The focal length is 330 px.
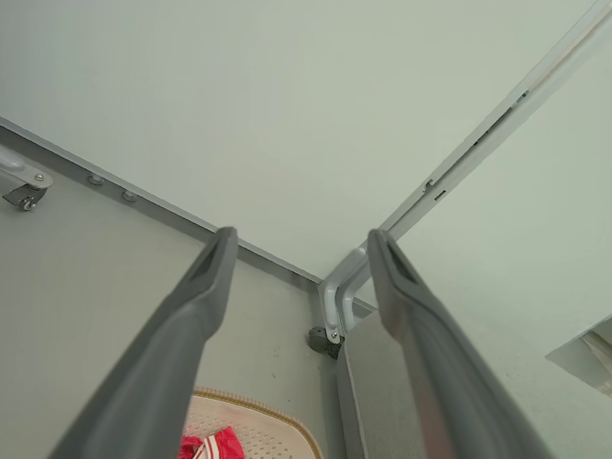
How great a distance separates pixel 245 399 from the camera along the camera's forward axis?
0.471m

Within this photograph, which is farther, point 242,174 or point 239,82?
point 242,174

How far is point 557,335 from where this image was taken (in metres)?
1.266

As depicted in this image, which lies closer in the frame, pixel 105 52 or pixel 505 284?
pixel 105 52

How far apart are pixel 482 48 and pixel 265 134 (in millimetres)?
479

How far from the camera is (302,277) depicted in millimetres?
1073

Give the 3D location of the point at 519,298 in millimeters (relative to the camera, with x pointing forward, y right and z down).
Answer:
(1117, 714, 232)

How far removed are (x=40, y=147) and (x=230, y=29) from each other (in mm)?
501

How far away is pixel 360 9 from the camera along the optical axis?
599mm

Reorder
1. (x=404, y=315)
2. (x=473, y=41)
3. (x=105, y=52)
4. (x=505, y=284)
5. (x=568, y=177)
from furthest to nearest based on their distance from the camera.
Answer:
(x=505, y=284)
(x=568, y=177)
(x=473, y=41)
(x=105, y=52)
(x=404, y=315)

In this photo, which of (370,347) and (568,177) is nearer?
(370,347)

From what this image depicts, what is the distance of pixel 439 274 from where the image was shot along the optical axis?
3.341 feet

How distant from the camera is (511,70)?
2.271 feet

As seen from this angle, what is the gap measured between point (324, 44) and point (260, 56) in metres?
0.126

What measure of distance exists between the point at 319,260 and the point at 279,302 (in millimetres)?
162

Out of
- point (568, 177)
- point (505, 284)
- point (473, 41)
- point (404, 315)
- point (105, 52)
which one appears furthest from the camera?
point (505, 284)

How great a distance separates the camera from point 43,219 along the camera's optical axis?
639mm

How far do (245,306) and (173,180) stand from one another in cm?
35.4

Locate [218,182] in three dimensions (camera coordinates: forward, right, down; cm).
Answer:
(77.6, -20.7, -11.3)

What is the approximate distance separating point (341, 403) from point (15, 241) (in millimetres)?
727

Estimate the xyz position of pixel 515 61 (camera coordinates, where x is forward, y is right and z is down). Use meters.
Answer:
(0.683, 0.439, -0.353)

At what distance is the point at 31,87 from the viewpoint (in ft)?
2.013

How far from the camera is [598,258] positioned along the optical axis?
1041mm
